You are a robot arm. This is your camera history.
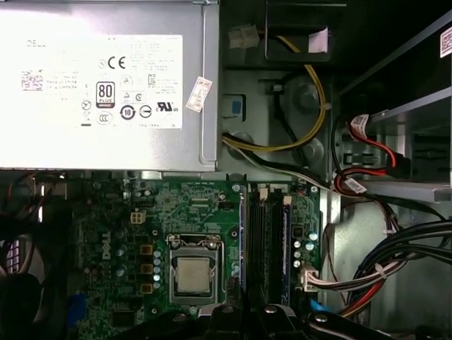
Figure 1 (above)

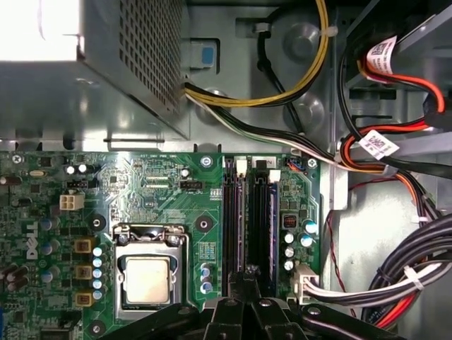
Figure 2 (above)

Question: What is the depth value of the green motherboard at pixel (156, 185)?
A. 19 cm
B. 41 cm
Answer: A

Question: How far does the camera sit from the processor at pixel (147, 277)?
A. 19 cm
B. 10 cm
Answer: A

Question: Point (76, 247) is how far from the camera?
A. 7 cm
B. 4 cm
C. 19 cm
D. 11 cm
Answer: C

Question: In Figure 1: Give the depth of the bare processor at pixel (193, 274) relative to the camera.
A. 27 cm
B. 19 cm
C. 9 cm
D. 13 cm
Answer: A

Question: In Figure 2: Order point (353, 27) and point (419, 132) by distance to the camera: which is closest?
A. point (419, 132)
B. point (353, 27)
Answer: A

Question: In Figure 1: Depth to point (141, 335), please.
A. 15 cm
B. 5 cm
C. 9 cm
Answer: C

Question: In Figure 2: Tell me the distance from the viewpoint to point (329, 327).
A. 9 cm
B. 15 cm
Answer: A

